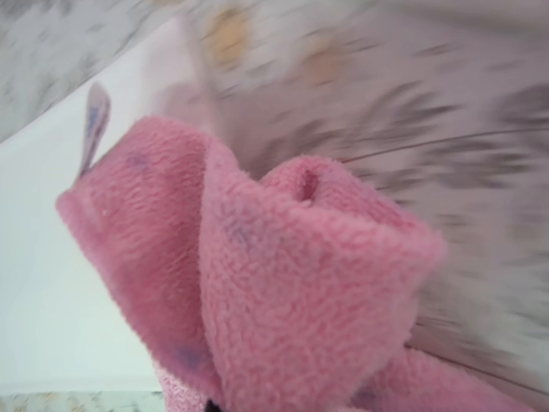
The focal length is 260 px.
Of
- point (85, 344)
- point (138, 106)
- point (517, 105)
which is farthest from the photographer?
point (85, 344)

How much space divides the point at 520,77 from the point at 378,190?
0.170 ft

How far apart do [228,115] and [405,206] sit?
0.077m

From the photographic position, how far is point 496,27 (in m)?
0.094

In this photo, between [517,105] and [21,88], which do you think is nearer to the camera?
[517,105]

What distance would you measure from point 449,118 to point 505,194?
30mm

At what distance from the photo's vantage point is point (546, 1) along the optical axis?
0.299 feet

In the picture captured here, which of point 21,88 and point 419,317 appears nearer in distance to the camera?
point 419,317

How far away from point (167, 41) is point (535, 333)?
172 millimetres

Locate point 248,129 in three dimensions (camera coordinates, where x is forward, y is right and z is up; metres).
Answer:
(0.110, -0.011, 0.029)

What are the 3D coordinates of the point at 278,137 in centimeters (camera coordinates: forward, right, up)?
(10.8, 0.1, 2.6)

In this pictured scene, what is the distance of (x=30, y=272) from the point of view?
13.8cm

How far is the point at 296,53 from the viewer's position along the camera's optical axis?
104 mm

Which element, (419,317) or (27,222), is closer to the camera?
(419,317)

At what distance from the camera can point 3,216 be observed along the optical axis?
0.448ft

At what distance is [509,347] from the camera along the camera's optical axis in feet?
0.333

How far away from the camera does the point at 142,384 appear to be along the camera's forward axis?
0.440 ft

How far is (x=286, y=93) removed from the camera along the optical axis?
106mm

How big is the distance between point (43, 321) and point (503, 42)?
0.793 ft

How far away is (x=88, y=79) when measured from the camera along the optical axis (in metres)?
0.119

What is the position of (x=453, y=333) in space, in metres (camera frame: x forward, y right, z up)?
(0.104, 0.065, -0.044)

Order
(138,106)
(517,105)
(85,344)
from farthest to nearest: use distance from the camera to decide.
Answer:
(85,344), (138,106), (517,105)

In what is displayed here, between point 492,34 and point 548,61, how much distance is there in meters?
0.018
